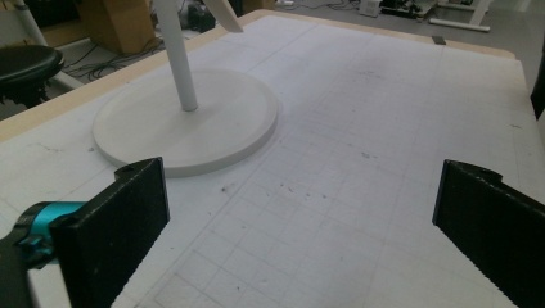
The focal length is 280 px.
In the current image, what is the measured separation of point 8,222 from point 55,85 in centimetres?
176.3

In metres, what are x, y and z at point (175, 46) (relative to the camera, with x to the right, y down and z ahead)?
(-0.098, -0.108, 0.280)

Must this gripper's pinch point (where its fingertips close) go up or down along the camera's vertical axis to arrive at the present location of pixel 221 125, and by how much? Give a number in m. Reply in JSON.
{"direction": "up", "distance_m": 0.040}

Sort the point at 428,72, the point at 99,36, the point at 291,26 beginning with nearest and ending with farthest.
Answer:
the point at 428,72
the point at 291,26
the point at 99,36

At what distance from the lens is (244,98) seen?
13.91 inches

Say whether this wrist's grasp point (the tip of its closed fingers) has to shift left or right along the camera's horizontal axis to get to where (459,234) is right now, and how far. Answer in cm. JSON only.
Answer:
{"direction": "right", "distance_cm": 4.2}

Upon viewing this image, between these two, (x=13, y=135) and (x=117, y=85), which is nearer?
(x=13, y=135)

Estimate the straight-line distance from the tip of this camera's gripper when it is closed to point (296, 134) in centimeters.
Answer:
20.5

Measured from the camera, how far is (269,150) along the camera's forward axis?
294mm

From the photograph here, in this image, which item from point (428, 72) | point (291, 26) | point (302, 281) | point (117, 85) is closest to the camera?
point (302, 281)

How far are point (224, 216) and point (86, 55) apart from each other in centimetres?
237.7

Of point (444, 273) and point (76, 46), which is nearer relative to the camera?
point (444, 273)

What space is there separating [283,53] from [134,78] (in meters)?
0.25

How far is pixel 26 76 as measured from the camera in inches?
35.27

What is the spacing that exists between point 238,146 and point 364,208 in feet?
0.43

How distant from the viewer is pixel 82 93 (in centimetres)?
38.8

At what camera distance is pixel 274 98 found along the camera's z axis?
0.36 m

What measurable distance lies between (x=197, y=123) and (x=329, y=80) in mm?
212

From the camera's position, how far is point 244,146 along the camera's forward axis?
28.2cm

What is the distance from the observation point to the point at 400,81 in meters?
0.41

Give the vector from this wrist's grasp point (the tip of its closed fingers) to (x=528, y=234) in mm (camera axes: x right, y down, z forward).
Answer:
(43, 9, -57)

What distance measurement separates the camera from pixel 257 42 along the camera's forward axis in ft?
1.73

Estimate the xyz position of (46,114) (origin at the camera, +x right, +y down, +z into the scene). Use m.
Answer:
(-0.282, -0.049, 0.345)

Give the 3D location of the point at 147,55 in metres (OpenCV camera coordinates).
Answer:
(-0.925, -0.726, 2.046)

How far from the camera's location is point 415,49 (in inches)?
20.30

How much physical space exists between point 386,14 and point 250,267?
3.05m

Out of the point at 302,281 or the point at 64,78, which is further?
the point at 64,78
